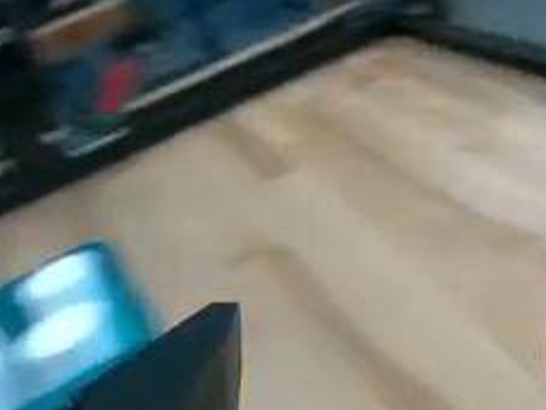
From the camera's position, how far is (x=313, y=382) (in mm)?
361

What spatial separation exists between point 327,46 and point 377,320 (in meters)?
0.462

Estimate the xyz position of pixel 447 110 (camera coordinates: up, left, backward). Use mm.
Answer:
(70, -131, -574)

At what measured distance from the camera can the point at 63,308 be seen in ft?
1.145

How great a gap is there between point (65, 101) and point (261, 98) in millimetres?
184

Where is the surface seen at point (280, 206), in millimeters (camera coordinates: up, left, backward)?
(-1, -6, -537)

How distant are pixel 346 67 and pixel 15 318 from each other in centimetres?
44.4

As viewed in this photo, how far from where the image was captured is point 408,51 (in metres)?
0.730

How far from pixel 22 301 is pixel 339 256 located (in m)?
0.172

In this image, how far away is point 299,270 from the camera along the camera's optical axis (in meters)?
0.454

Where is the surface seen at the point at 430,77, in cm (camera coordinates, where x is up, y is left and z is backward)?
(10.8, -13.4, -65.2)

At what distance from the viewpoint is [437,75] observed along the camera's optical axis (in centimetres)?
64.5

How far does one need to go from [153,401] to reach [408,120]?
1.740ft

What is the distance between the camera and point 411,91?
24.99 inches

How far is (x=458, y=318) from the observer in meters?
0.362

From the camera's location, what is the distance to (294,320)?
1.349 feet

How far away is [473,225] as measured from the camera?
1.395 feet
